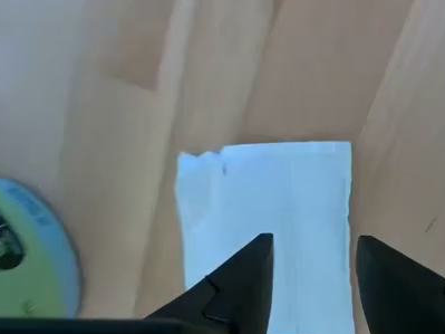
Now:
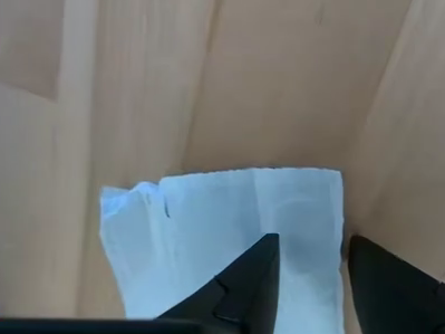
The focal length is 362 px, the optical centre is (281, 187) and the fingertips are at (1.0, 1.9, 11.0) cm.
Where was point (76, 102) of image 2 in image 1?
[168, 93]
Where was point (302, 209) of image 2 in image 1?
[322, 170]
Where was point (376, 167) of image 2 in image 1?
[376, 139]
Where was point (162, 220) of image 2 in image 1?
[219, 179]
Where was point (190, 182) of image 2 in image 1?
[242, 151]
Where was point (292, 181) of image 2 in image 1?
[315, 152]
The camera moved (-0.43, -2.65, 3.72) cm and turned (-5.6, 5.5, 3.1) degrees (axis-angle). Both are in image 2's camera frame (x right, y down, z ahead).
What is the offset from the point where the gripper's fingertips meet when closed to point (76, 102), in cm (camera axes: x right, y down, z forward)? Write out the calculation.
Match in image 1: (168, 93)
Lens distortion: small
Without the rotation = (168, 93) rotated by (5.6, -5.5, -3.1) degrees = (118, 58)
Disparity in y = 58 − 102 = -44 px
Pixels from centre = 58 − 187 = -129 px
Depth = (focal length × move down − pixels from centre × move ahead) ÷ disparity = (362 × (-2.65) − (-129) × 3.72) ÷ (-44) = (-959.3 − (-479.88)) ÷ (-44) = -479.42 ÷ (-44) = 10.9 cm
Right of the camera = (x − centre x) × depth ÷ focal length = (76 − 281) × 10.9 ÷ 362 = -6.2 cm
Down from the camera = (y − centre y) × depth ÷ focal length = (102 − 187) × 10.9 ÷ 362 = -2.6 cm
Offset = (right, down, depth) − fingertips = (-6.2, -2.6, 10.9) − (1.0, 1.9, 11.0) = (-7.2, -4.5, -0.1) cm
Between the fingers? no
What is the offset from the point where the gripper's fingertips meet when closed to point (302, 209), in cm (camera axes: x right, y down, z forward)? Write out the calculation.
Match in image 1: (322, 170)
Lens distortion: small
Without the rotation = (322, 170) rotated by (5.6, -5.5, -3.1) degrees = (285, 133)
Disparity in y = 133 − 209 = -76 px
Pixels from centre = 133 − 187 = -54 px
Depth = (focal length × move down − pixels from centre × move ahead) ÷ disparity = (362 × (-2.65) − (-54) × 3.72) ÷ (-76) = (-959.3 − (-200.88)) ÷ (-76) = -758.42 ÷ (-76) = 10.0 cm
Right of the camera = (x − centre x) × depth ÷ focal length = (302 − 281) × 10.0 ÷ 362 = 0.6 cm
Down from the camera = (y − centre y) × depth ÷ focal length = (209 − 187) × 10.0 ÷ 362 = 0.6 cm
Offset = (right, down, depth) − fingertips = (0.6, 0.6, 10.0) − (1.0, 1.9, 11.0) = (-0.4, -1.3, -1.0) cm
Between the fingers? maybe
